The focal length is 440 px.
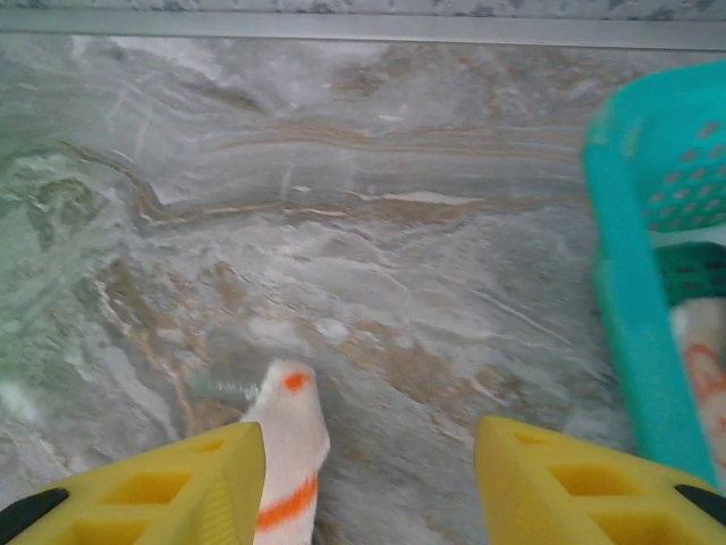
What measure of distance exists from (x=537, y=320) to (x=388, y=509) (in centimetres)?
12.3

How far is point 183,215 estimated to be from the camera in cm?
27.3

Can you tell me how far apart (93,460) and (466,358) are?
0.211 meters

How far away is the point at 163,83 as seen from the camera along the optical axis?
0.985 feet

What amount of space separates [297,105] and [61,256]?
17.6cm

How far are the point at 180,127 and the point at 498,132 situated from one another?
8.00 inches

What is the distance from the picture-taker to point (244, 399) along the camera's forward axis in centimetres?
24.1

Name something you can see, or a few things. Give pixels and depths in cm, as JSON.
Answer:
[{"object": "towel", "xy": [289, 449], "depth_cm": 18.3}, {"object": "teal basket wall", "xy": [630, 308], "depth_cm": 13.1}]

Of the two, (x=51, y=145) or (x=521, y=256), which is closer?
(x=521, y=256)

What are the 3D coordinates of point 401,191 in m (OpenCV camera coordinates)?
(0.022, -0.048, 0.262)

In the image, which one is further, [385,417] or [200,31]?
[200,31]

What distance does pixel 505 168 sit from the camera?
0.259 m

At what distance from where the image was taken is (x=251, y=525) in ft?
0.282

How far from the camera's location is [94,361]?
0.255m

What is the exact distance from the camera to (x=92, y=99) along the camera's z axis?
0.994ft

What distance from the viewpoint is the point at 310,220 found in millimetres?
263

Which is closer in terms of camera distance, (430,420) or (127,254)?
(430,420)

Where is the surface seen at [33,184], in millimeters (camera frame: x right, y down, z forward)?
(-219, -59, 290)
